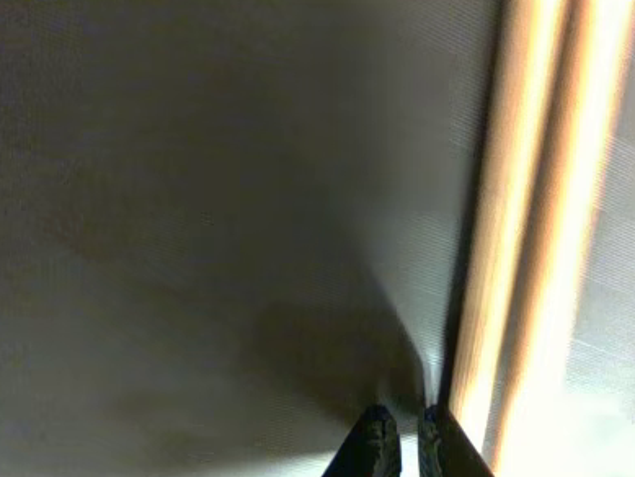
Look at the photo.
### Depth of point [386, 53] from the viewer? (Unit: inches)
3.2 in

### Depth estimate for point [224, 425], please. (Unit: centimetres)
9.5 cm

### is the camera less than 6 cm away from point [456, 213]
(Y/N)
N

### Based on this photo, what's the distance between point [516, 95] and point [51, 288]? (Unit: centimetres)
7.9 cm

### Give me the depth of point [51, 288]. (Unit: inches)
3.4 in

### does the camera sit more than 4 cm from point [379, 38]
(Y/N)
Y

